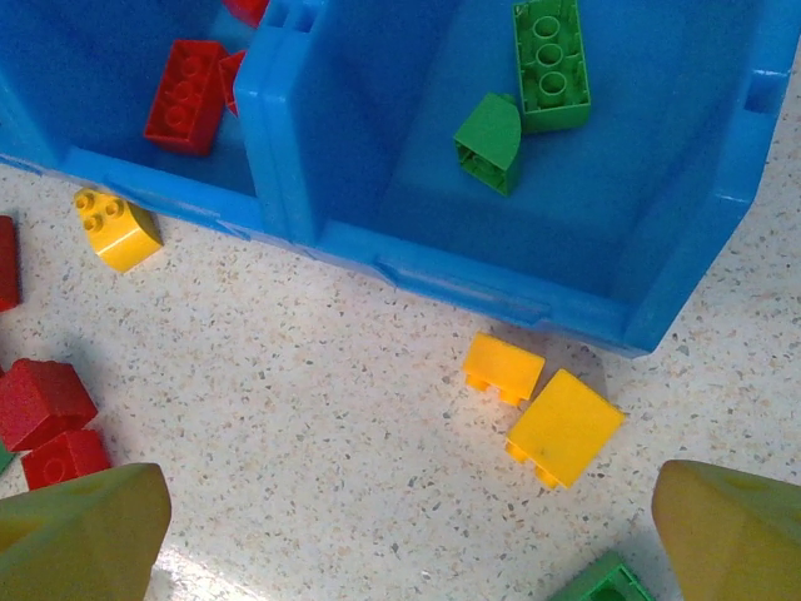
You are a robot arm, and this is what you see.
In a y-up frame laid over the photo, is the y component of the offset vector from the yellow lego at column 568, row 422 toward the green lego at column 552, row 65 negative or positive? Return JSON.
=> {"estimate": "positive"}
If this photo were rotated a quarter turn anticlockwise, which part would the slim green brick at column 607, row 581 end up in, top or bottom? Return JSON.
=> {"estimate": "top"}
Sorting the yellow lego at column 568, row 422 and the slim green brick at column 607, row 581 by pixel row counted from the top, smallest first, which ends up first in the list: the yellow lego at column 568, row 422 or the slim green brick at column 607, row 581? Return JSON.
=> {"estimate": "the yellow lego"}
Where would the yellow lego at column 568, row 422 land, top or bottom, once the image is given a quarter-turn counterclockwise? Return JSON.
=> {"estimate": "top"}
